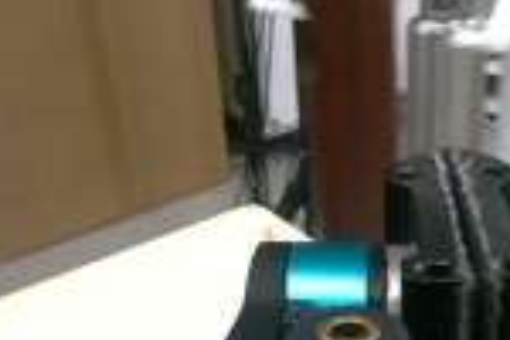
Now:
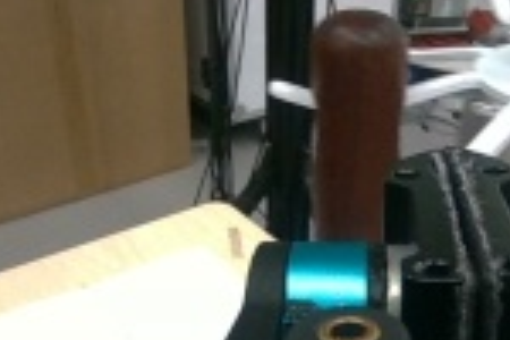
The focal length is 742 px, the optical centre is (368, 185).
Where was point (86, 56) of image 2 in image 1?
[122, 79]
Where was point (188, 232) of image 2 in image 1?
[222, 236]
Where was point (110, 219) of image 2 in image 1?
[153, 237]
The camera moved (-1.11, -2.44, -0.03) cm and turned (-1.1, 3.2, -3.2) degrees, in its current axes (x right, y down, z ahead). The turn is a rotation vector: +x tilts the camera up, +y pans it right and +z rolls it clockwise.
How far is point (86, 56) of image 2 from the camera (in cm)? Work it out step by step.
Match in image 1: (122, 79)
Lens distortion: small
With the camera's turn undone = (122, 79) rotated by (1.1, -3.2, 3.2) degrees = (81, 47)
Parallax in y = 47 - 56 = -9 px, too small to triangulate
Estimated depth ≈ 199.6 cm
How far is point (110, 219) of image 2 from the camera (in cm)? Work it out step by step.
Match in image 1: (153, 237)
Lens distortion: small
With the camera's turn undone = (153, 237) rotated by (1.1, -3.2, 3.2) degrees = (105, 210)
Parallax in y = 210 - 219 = -9 px, too small to triangulate
Estimated depth ≈ 206.6 cm
